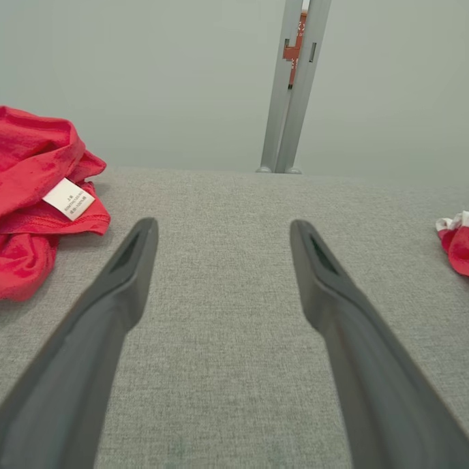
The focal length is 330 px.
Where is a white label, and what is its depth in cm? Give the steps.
Position in the image: (66, 197)
Endpoints: (54, 188), (84, 210)
Apparent size = √((84 − 54)² + (210 − 188)²) = 37 px
True size ≈ 3.1 cm
Distance = focal length × true size ÷ apparent size = 330 × 3.1 ÷ 37 = 27.6 cm
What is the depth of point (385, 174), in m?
0.774
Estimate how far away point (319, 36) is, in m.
0.613
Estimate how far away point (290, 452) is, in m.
0.162
